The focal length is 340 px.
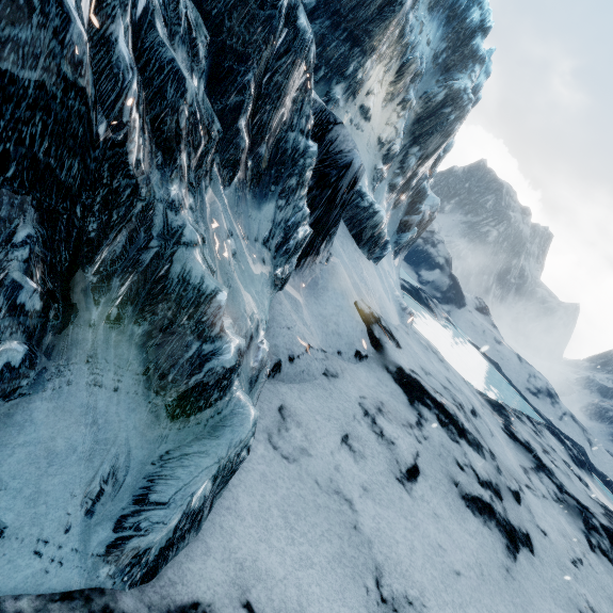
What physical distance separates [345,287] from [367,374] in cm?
262

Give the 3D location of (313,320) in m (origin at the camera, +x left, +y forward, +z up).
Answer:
(-0.16, 7.39, -0.30)

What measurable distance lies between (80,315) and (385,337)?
8.75m

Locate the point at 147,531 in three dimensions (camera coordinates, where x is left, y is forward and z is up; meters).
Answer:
(1.05, 2.24, -1.50)

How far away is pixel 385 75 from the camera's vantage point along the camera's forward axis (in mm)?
14050

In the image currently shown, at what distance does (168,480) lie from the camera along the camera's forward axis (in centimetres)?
247

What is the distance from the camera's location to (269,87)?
4344 mm

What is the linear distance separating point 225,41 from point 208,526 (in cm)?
484

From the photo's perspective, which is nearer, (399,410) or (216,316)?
(216,316)

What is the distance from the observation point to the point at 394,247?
62.3ft

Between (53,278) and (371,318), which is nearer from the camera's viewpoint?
(53,278)

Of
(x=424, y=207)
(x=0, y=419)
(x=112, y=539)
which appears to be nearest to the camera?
(x=0, y=419)

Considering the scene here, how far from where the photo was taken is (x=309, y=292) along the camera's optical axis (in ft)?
25.9

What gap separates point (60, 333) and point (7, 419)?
1.81 ft

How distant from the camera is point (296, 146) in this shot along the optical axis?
5266 mm

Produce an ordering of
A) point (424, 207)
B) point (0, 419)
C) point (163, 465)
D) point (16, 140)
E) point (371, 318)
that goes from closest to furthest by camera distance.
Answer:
point (16, 140)
point (0, 419)
point (163, 465)
point (371, 318)
point (424, 207)

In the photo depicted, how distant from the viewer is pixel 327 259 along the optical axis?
9073 mm

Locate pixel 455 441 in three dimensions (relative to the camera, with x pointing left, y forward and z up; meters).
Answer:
(-3.56, 8.08, -3.23)

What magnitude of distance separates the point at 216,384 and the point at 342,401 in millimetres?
3756

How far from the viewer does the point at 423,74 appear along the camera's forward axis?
1601 cm

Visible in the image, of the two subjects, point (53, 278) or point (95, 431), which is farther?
point (95, 431)

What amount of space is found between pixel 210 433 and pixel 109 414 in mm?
800

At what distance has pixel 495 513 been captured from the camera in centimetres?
713
